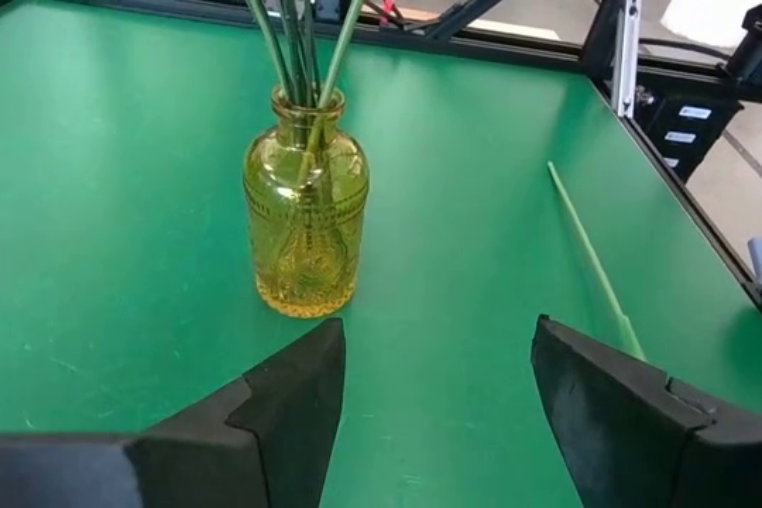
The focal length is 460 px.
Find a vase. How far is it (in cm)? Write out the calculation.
Pixel: (306, 164)
Edge pixels: (247, 202), (364, 202)
Apparent span = 364 - 247 = 117 px
Real span ≈ 5.8 cm
Depth = focal length · real span / apparent span = 460 · 5.8 / 117 = 22.8 cm
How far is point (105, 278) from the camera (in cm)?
27.2
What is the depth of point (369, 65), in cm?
54.5
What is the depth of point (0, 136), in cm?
35.1
